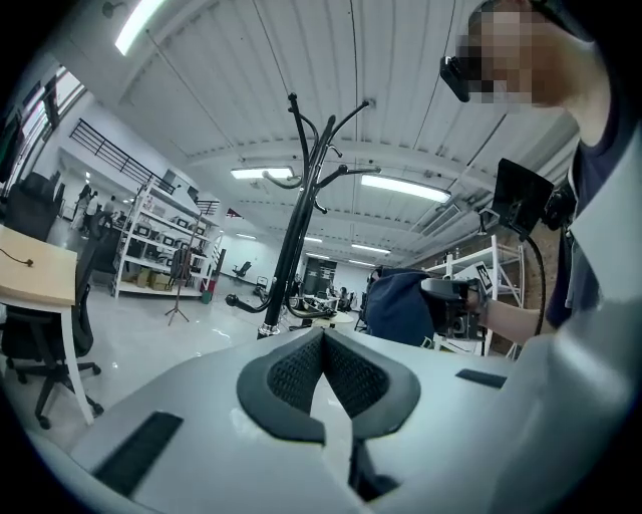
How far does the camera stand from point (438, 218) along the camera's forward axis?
2.203 m

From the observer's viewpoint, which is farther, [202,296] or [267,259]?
[267,259]

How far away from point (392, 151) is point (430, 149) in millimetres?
473

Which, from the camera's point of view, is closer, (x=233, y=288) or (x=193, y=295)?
(x=193, y=295)

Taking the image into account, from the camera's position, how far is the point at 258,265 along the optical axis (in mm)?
4682

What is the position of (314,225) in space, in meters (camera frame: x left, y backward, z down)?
(0.182, -4.234, -0.817)

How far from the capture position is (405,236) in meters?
3.583

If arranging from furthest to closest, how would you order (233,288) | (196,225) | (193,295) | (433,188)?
(233,288) > (193,295) > (196,225) > (433,188)

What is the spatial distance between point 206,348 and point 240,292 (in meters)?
3.595

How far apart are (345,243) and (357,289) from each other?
180.9cm

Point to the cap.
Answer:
(401, 305)

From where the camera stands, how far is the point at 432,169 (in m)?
1.426

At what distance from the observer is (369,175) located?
1.669 metres

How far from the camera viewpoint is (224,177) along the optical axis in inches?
110.11

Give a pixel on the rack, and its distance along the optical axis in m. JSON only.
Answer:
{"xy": [295, 216], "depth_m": 0.366}

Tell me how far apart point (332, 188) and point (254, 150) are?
1453 mm

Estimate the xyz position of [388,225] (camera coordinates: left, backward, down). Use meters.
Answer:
(-1.523, -3.208, -0.648)

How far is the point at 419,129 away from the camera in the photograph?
1163mm

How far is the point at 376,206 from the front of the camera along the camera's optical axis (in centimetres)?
285.0
